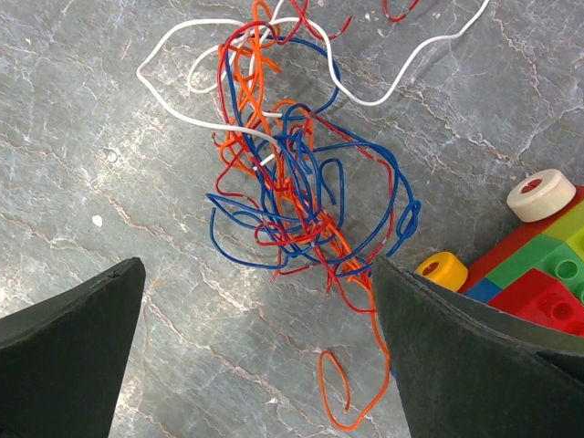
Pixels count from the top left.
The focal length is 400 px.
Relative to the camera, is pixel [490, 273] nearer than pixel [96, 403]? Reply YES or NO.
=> NO
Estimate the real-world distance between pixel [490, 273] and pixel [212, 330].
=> 6.3 inches
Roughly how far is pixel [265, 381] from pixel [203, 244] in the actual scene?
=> 3.8 inches
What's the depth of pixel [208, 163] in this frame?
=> 8.9 inches
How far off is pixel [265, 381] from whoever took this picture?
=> 9.7 inches
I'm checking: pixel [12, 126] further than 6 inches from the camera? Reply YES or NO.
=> YES
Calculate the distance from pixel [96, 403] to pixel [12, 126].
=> 8.0 inches
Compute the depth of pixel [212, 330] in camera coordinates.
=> 9.6 inches
